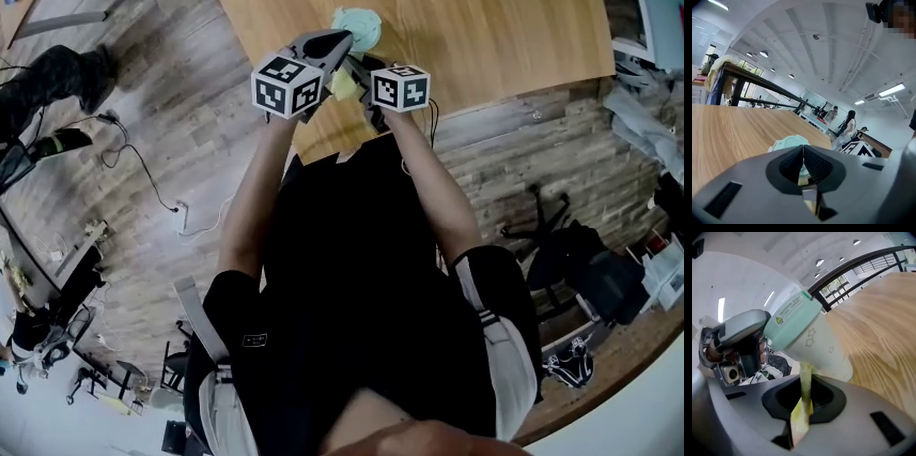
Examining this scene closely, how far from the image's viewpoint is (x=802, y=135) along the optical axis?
572 millimetres

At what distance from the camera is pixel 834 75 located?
377.0cm

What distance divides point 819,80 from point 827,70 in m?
1.840

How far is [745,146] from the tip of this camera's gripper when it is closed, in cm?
26.9

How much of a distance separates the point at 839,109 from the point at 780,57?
20.890 feet

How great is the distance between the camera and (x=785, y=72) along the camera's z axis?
5870mm

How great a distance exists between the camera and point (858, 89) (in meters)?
3.272

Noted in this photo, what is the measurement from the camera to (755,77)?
1.446ft

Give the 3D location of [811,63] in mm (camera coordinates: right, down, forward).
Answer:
(558, -3247, 3850)

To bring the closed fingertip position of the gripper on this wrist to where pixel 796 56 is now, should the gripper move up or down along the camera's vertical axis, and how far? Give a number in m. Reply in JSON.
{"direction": "up", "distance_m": 3.822}

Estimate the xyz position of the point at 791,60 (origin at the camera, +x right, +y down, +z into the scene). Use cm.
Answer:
(-96.2, -394.7, 426.2)

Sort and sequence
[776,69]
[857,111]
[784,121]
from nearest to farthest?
[784,121], [857,111], [776,69]

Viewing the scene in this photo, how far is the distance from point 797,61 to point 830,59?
258.5cm

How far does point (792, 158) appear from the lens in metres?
0.076

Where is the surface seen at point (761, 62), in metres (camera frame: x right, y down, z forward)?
(-3.797, -4.509, 4.546)

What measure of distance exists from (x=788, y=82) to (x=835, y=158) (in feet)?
22.872

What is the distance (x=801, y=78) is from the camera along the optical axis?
590.2 cm

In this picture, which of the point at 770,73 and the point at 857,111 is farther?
the point at 770,73

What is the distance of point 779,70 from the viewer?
5.849 m

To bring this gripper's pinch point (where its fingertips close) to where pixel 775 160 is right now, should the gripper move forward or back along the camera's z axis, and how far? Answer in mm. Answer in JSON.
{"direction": "back", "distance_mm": 51}

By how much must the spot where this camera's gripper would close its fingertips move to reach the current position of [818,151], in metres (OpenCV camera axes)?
(0.015, -0.002, -0.028)

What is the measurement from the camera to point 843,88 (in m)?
4.122

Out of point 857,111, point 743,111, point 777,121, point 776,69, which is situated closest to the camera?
point 743,111

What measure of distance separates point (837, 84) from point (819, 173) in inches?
217.67

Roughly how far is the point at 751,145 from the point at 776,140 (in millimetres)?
144

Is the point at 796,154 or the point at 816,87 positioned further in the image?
the point at 816,87

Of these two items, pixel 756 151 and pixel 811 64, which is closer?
pixel 756 151
